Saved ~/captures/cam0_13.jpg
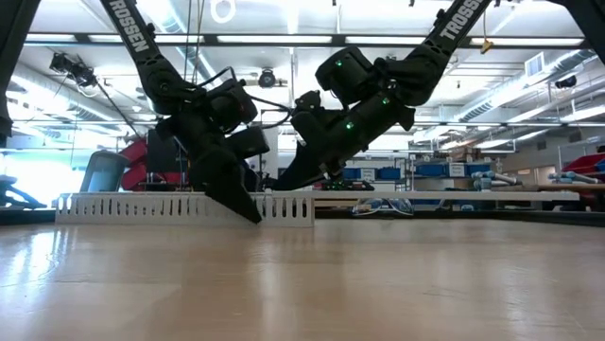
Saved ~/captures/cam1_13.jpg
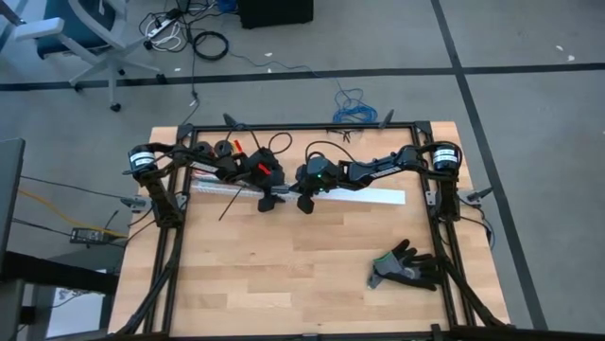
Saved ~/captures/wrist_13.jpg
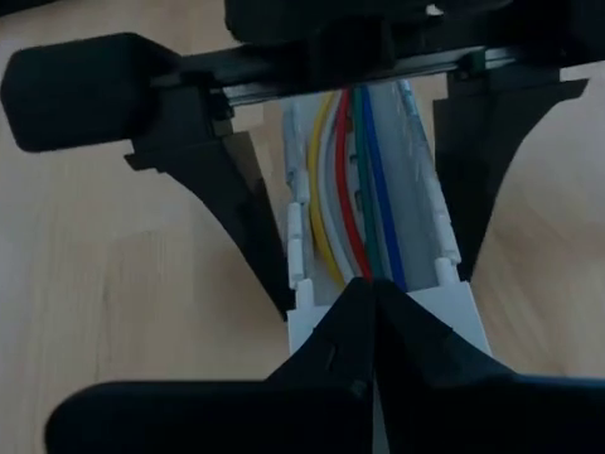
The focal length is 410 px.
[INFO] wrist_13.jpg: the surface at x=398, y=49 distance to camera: 0.122 meters
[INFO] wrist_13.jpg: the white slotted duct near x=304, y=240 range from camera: 0.130 meters
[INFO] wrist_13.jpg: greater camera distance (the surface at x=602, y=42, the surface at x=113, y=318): the surface at x=113, y=318
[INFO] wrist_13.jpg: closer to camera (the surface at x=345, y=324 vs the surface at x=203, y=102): the surface at x=345, y=324
